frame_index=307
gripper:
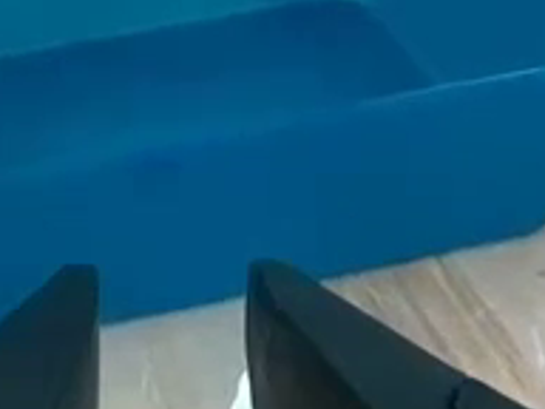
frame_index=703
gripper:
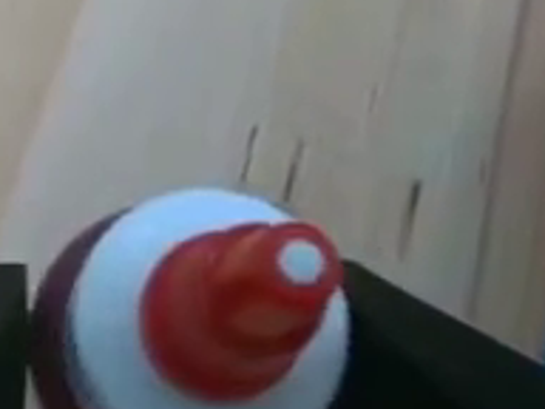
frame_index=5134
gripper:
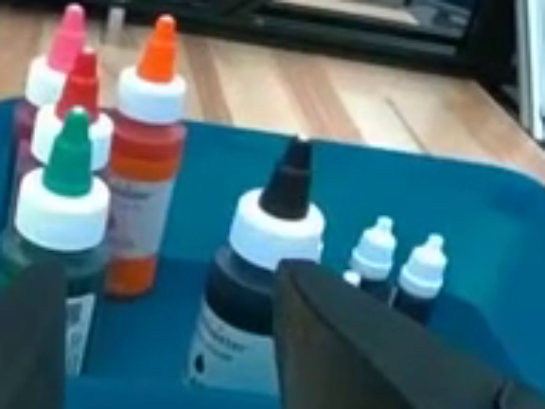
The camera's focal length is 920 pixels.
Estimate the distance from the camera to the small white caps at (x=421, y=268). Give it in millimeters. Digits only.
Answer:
416
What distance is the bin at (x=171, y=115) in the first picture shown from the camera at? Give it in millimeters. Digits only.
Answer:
361
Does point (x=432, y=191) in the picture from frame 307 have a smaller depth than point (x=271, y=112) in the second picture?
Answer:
no
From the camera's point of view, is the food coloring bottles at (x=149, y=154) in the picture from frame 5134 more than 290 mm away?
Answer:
yes
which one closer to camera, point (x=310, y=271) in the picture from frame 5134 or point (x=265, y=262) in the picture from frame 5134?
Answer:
point (x=310, y=271) in the picture from frame 5134
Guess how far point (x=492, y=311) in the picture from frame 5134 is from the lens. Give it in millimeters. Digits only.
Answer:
465
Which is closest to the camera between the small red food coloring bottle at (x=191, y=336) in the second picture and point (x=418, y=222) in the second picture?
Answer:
small red food coloring bottle at (x=191, y=336) in the second picture
